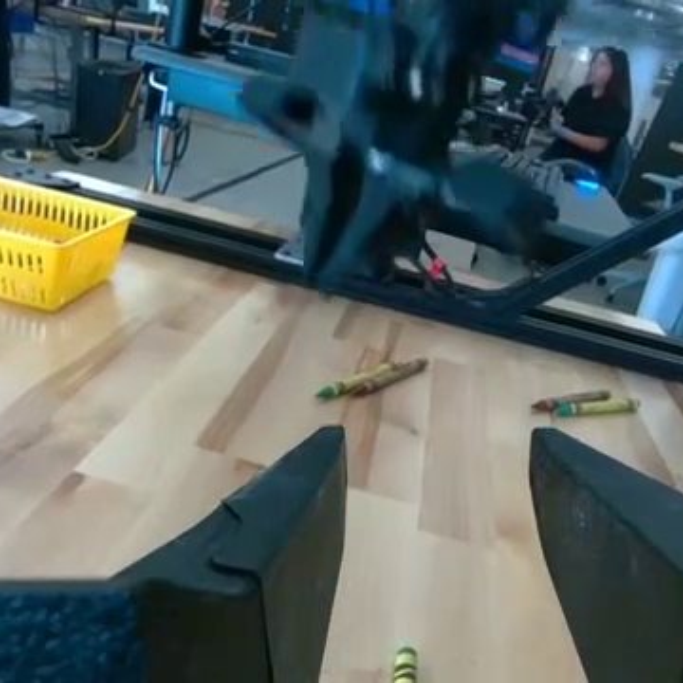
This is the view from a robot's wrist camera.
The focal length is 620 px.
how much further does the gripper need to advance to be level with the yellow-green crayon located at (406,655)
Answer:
9.0 cm.
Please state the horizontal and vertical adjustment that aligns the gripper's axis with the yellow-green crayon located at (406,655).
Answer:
0.2 cm to the left, 14.2 cm down.
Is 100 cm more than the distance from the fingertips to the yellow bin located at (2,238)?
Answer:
Yes.
